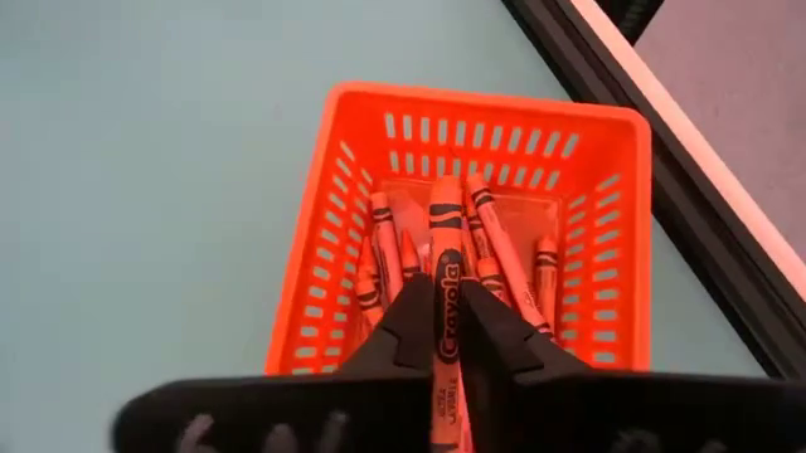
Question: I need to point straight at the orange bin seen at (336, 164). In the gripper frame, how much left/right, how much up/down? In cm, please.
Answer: 3.7 left and 2.5 up

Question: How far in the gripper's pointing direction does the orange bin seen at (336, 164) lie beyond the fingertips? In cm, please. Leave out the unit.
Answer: 5.6

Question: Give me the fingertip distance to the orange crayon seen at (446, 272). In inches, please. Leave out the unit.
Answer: 0.4

